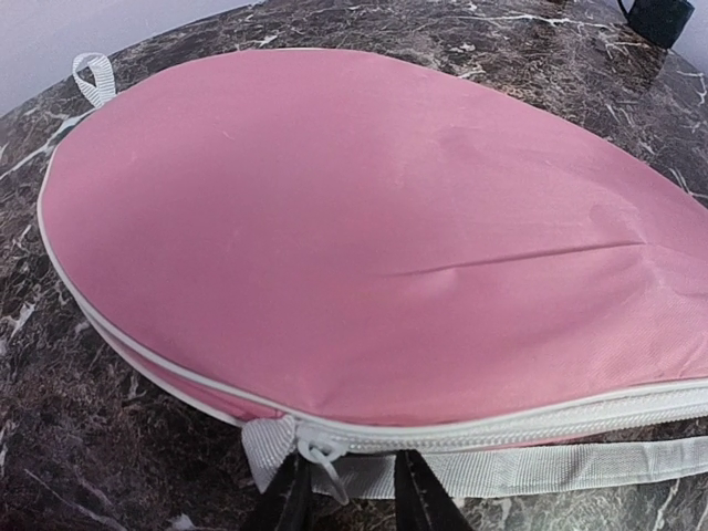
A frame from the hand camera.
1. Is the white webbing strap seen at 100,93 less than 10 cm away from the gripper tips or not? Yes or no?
no
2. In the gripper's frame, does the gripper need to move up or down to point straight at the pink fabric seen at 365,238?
It's up in the gripper's frame.
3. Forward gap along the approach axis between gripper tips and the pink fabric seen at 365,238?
Around 7.4 cm forward.
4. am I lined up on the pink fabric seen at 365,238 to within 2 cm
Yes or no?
no
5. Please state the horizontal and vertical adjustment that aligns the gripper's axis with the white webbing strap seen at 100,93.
Go 18.6 cm left and 11.5 cm up.
